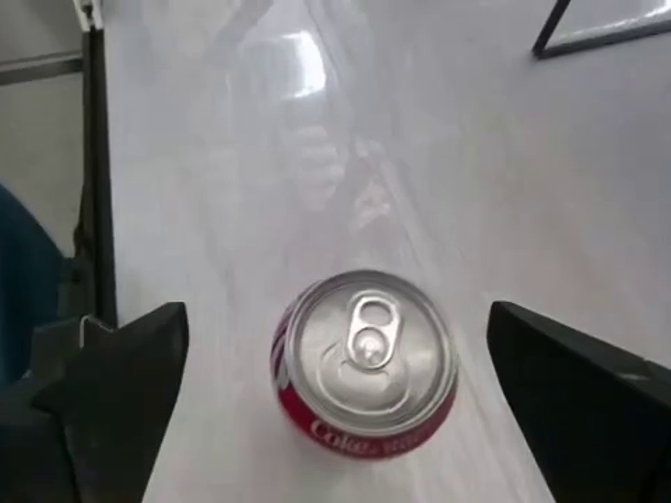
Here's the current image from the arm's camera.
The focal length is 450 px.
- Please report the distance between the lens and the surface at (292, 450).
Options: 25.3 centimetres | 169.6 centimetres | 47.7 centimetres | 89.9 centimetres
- 25.3 centimetres
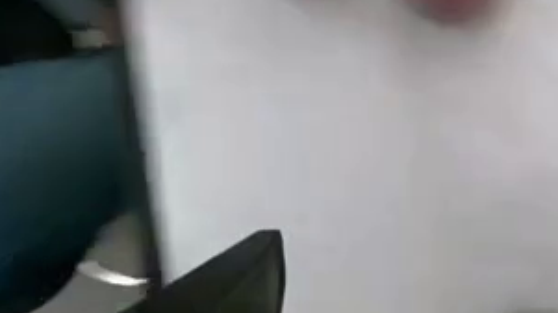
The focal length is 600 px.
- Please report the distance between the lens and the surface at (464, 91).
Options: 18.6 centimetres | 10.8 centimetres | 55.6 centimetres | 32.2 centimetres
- 32.2 centimetres
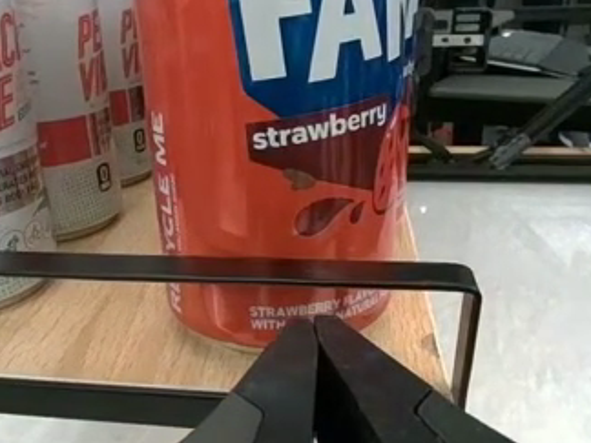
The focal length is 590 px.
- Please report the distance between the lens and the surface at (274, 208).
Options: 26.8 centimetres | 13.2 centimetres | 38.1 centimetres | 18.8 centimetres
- 13.2 centimetres
